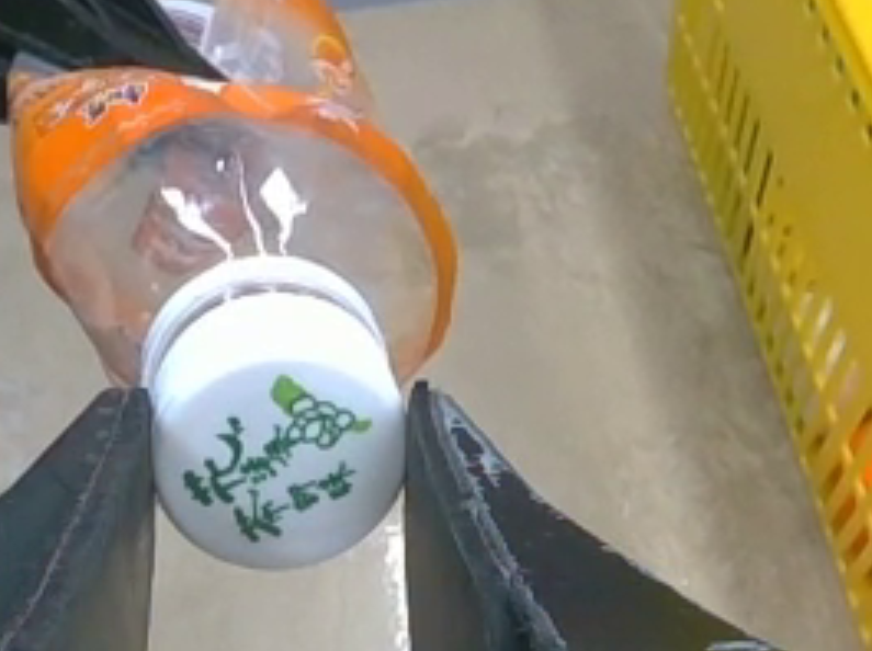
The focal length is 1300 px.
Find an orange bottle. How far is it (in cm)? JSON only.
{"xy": [278, 235], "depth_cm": 17.1}
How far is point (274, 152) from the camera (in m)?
0.179
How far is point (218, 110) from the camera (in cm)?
18.1
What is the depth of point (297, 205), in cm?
17.5
